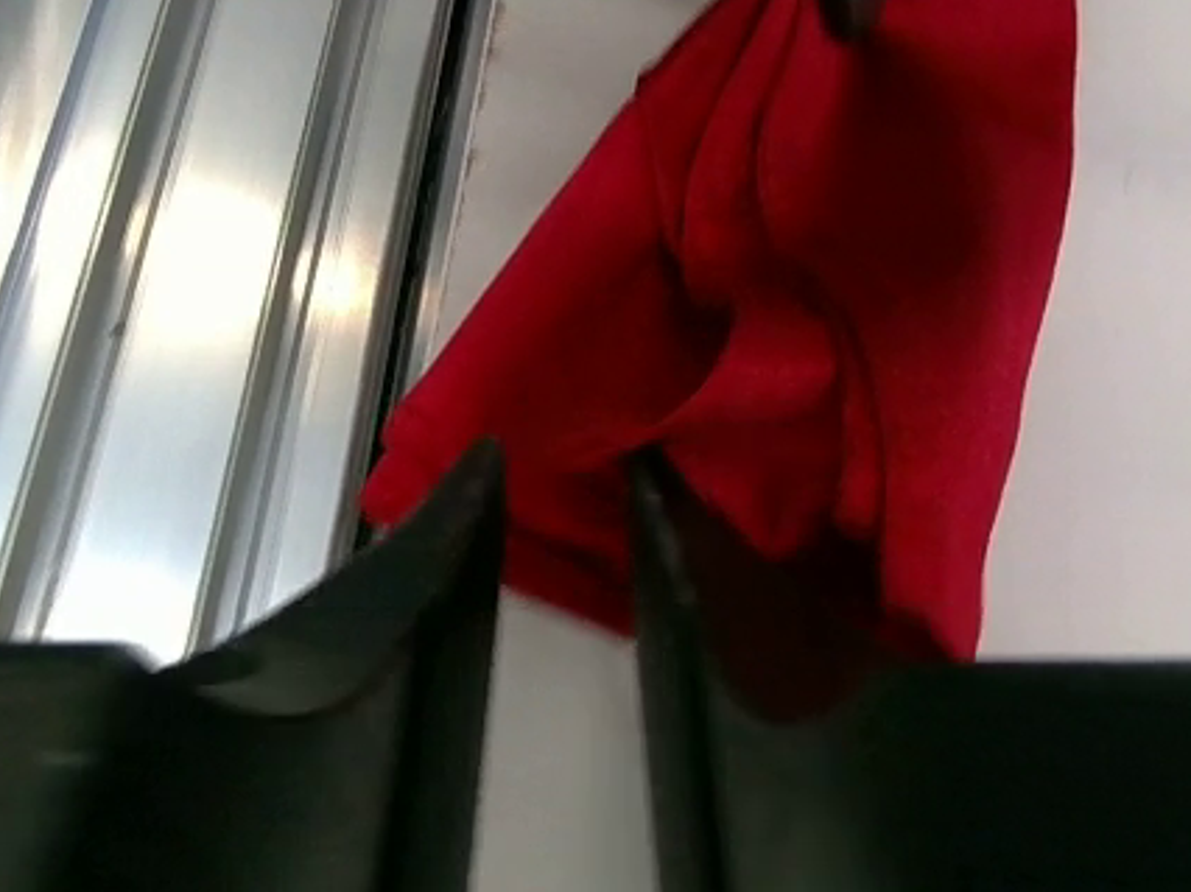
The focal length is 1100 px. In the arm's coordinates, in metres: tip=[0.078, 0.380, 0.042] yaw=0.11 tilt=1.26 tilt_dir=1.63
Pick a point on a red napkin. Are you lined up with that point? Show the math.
Red napkin: at (781, 283)
Going straight down, the gripper lands at: (539, 501)
Error right in the image ≈ 0.035 m
Error up in the image ≈ 0.031 m
Image right, in the arm's axes = (cos(yaw), sin(yaw)) = (cos(0.11), sin(0.11)) = (0.994, 0.110)
Image up, in the arm's axes = (-sin(yaw), cos(yaw)) = (-0.110, 0.994)
Move = error right * image right + error up * image up = 0.035 * (0.994, 0.110) + 0.031 * (-0.110, 0.994) = (0.031, 0.035) m
Target = tip + move = (0.078, 0.380) + (0.031, 0.035) = (0.109, 0.415) m
Length of the move = sqrt(0.031^2 + 0.035^2) = 0.047 m
Lined up (within 0.02 m)? 0.047 >= 0.02, so no
